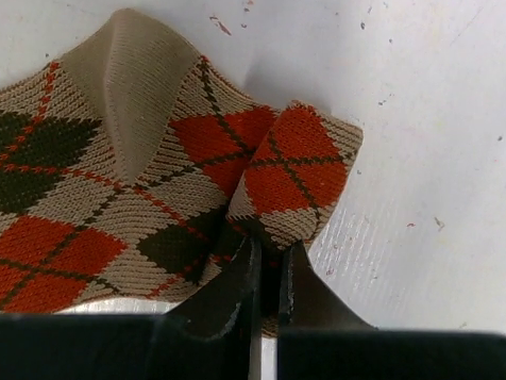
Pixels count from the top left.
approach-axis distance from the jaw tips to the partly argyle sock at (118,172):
1.1 cm.
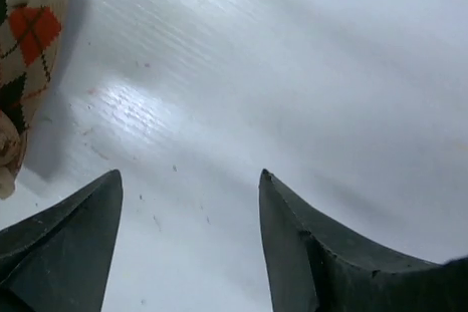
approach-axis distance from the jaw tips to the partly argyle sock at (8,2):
12.9 cm.
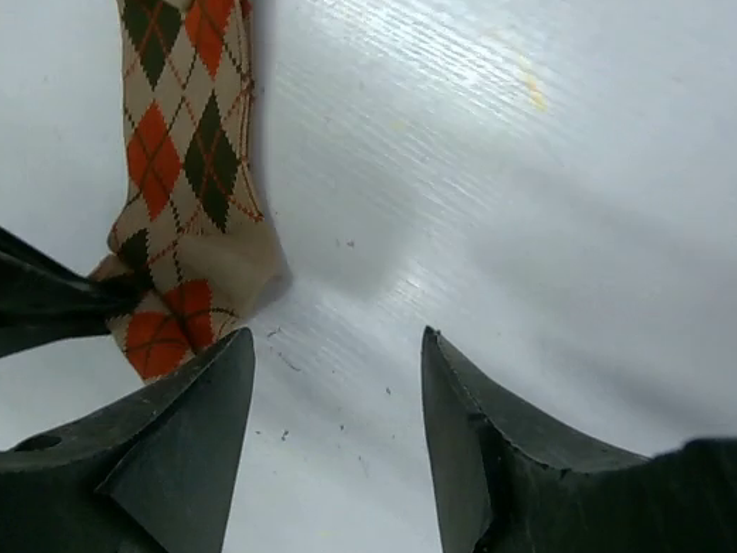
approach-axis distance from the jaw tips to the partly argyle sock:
10.1 cm.
